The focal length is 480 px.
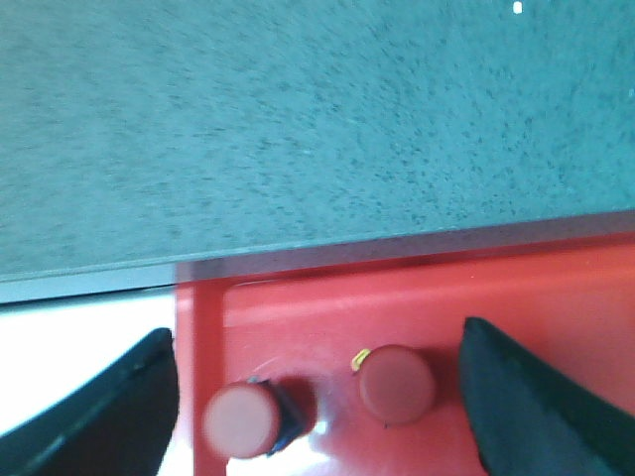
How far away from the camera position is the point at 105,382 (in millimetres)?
88

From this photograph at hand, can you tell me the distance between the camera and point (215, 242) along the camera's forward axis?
0.252 metres

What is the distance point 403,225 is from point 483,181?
0.151ft

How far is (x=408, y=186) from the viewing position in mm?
249

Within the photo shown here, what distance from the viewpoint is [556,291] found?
0.997ft

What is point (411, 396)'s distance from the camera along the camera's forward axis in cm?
23.1

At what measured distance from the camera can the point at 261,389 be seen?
0.245 m

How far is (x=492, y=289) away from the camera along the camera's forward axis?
12.20 inches

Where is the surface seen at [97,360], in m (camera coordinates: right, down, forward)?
(-0.153, 0.091, 0.335)

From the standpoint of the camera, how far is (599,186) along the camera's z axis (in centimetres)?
23.7

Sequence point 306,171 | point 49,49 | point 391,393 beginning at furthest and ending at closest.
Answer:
point 49,49
point 306,171
point 391,393

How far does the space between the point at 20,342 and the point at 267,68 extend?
25.8 centimetres

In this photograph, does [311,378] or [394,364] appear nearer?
[394,364]

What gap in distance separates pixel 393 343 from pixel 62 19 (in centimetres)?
29.9

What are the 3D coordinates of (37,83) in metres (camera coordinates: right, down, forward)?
(-0.175, -0.089, 0.302)

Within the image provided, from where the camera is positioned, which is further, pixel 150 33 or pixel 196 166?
pixel 150 33

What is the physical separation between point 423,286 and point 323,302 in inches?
2.60

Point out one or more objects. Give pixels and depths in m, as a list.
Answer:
- red tray (417, 298): 0.315 m
